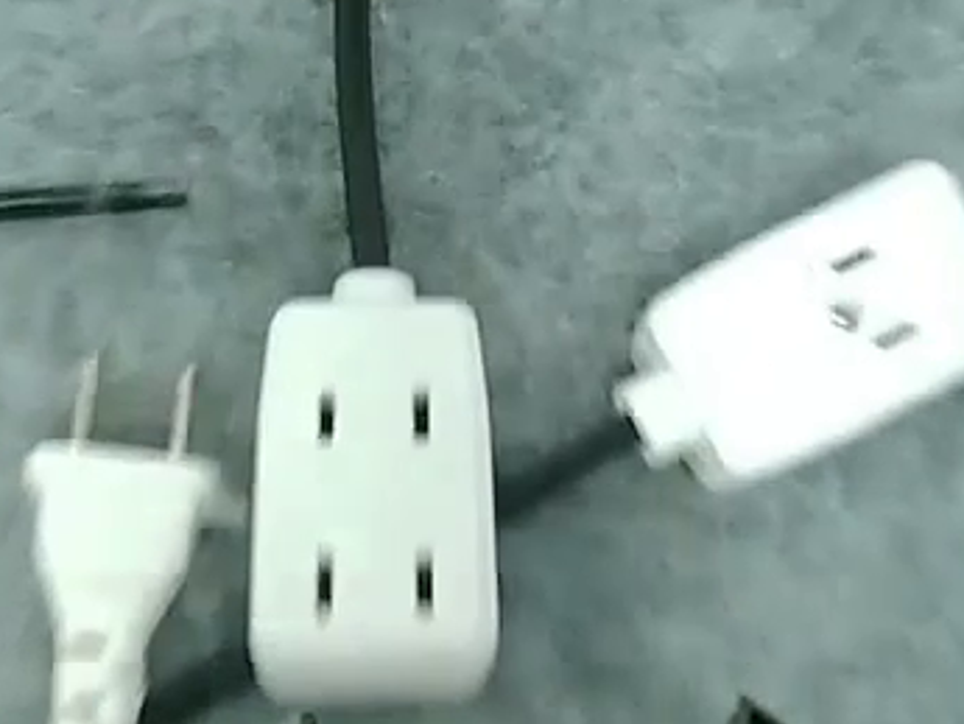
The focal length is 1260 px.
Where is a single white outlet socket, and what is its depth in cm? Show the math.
Position in the image: (834, 328)
Opposite edges: (763, 233), (863, 433)
Apparent size = sqrt((863 - 763)^2 + (433 - 233)^2) = 224 px
Actual size ≈ 3.2 cm
Depth = focal length * actual size / apparent size = 1260 * 3.2 / 224 = 18.0 cm
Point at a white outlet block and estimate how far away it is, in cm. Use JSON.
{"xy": [373, 504], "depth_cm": 15.5}
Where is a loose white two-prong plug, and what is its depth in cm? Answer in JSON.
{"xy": [107, 546], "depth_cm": 15.7}
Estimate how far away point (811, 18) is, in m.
0.213
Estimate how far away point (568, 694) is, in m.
0.178
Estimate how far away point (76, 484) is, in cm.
15.8
